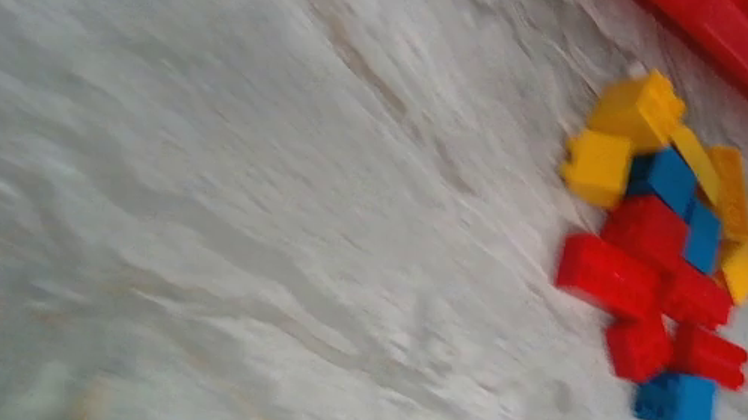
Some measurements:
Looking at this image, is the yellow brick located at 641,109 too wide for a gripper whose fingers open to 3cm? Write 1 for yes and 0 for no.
1
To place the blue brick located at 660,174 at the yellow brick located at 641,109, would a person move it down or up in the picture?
up
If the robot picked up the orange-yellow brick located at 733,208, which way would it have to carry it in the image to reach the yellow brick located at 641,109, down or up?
up
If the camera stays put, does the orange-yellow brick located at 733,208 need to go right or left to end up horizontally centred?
left
